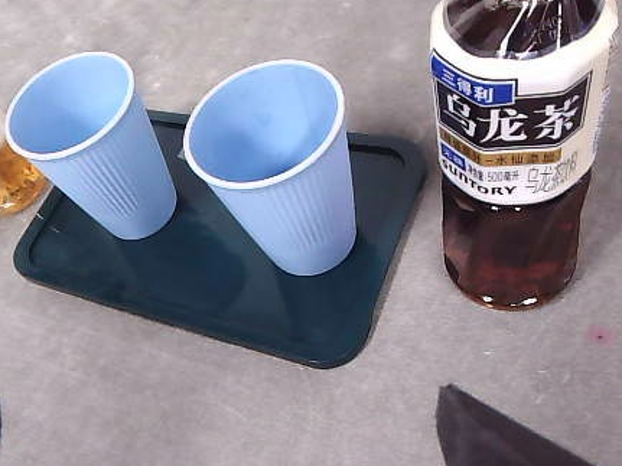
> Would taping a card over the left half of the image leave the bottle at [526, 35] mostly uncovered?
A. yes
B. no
A.
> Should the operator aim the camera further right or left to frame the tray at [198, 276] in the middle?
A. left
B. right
A.
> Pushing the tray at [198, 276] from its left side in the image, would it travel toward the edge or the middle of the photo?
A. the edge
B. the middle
B.
